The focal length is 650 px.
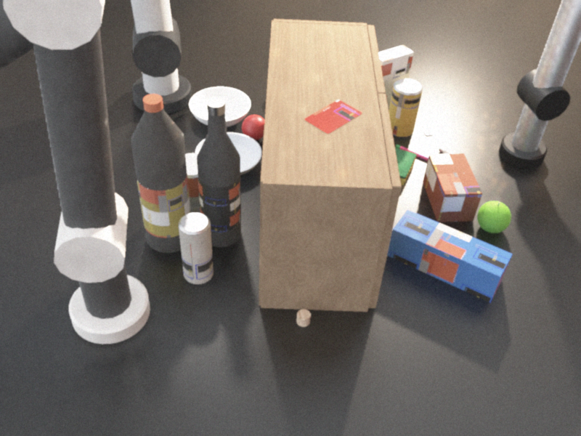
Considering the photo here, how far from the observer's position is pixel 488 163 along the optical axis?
1.451 meters

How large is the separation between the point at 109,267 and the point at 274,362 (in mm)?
307

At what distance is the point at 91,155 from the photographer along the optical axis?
832mm

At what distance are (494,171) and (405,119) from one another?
229mm

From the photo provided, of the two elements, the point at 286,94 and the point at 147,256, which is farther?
the point at 147,256

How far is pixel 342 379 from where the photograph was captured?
3.385 ft

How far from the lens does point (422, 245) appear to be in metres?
1.167

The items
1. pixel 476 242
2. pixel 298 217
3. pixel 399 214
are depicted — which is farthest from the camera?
pixel 399 214

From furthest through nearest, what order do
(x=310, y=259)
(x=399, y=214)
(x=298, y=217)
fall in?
(x=399, y=214), (x=310, y=259), (x=298, y=217)

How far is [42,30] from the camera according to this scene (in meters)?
0.688

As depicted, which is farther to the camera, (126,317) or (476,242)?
(476,242)

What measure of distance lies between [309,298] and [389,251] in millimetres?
205

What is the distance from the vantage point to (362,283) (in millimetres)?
1082

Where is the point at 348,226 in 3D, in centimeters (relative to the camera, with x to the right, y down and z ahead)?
(9.0, 1.3, 98.9)

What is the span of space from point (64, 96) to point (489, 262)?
0.753 meters

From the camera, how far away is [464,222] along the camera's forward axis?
4.293ft

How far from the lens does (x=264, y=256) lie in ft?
3.409

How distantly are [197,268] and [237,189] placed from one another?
0.157m

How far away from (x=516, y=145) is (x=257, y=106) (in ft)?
1.999

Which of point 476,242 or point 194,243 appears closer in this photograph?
point 194,243

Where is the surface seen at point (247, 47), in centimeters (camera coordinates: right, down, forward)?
(-11.9, -47.0, 178.1)

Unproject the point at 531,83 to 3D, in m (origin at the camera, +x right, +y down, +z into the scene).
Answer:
(0.503, -0.281, 1.349)

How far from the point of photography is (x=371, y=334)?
109.8cm
